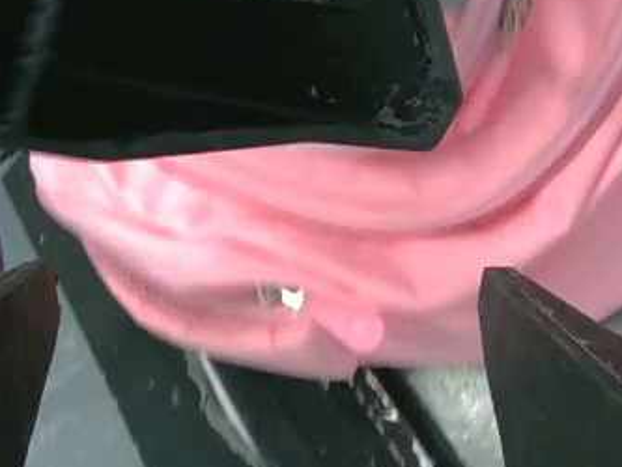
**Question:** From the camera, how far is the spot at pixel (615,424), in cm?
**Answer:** around 8.6cm

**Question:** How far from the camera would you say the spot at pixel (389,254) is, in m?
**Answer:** around 0.257m

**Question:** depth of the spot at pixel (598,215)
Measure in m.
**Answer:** around 0.235m

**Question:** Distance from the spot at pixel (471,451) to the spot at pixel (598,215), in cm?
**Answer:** around 11.0cm

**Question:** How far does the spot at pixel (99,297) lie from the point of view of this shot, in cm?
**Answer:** around 40.0cm

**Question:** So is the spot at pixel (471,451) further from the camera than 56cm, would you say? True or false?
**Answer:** false

